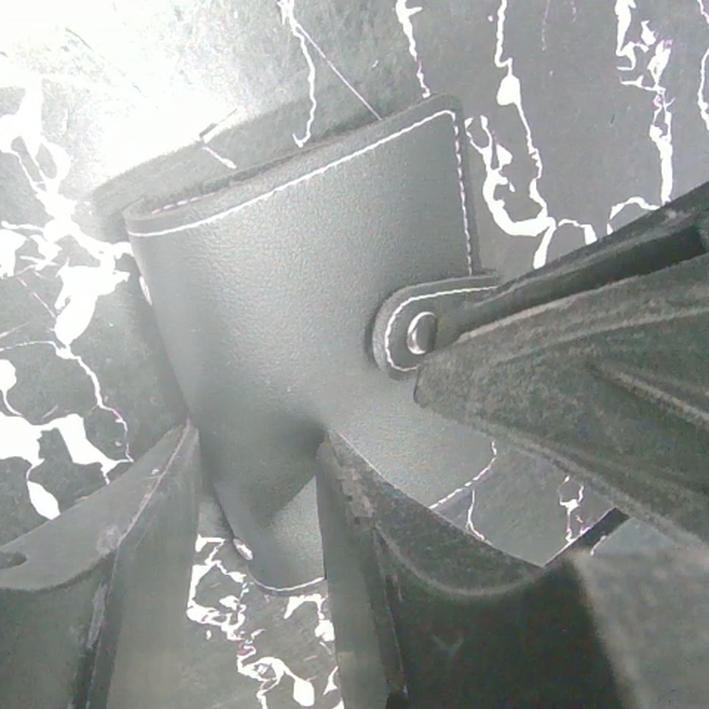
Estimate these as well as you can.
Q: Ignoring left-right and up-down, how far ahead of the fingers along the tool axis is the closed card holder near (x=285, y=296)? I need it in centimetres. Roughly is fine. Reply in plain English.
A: Moving straight along its axis, the tool tip reaches the level of the closed card holder near (x=285, y=296) after 1 cm.
